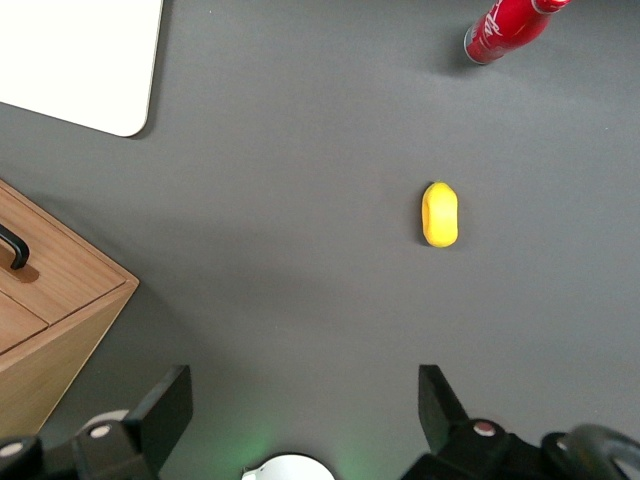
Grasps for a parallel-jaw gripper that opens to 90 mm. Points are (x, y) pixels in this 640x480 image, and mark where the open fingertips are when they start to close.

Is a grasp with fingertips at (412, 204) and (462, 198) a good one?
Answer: Yes

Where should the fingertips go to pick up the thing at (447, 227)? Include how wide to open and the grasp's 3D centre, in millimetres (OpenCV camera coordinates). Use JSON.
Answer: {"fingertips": [[414, 214], [460, 212]], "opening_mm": 60, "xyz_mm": [148, -36, 509]}

